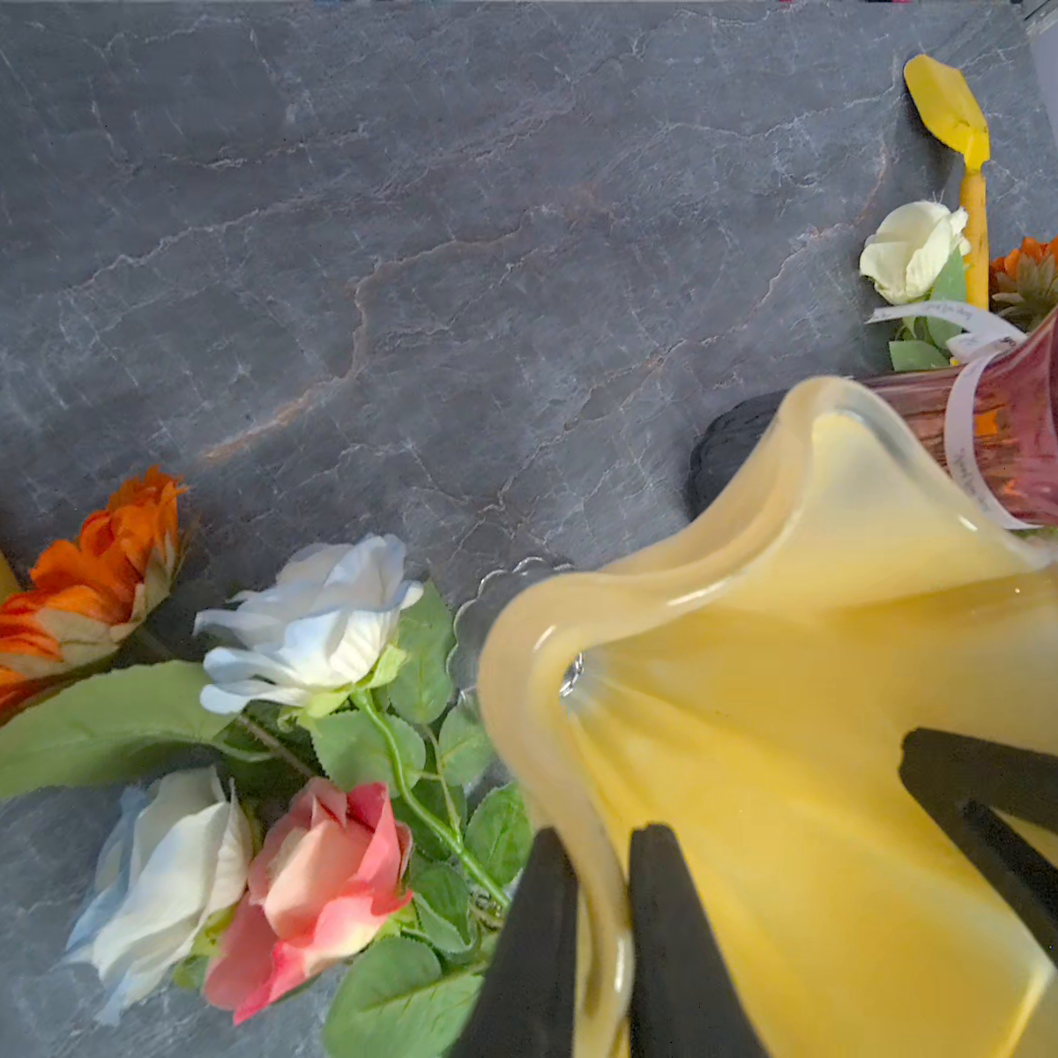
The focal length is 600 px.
Question: Which of the two gets the larger horizontal pixel coordinate, the yellow shovel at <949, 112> or the pink rose at <326, 894>?
Answer: The yellow shovel

Question: To get the yellow shovel sliding toward the pink rose at <326, 894>, which side of it do I hit, right or left, camera view?
Answer: Right

Question: Measuring in pixels up from the bottom edge of the photo, is the yellow shovel at a greater height than the pink rose at <326, 894>?
Answer: Yes

